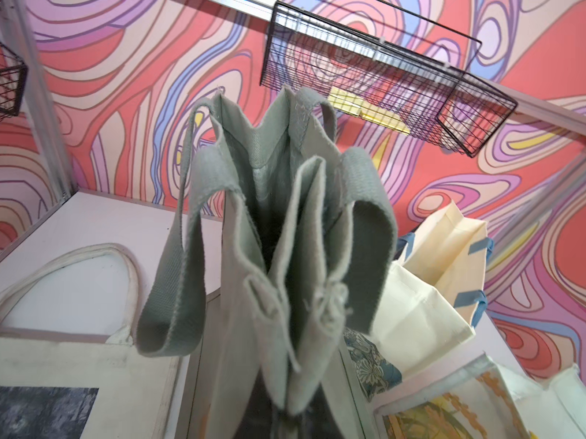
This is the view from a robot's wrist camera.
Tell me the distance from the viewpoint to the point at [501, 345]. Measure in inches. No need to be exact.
25 in
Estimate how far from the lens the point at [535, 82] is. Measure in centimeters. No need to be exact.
52 cm
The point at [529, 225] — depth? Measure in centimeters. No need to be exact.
71 cm
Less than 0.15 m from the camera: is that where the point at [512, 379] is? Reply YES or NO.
NO
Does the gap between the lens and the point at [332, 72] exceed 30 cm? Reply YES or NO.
YES
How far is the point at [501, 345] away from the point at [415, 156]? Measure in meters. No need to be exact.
0.49 m
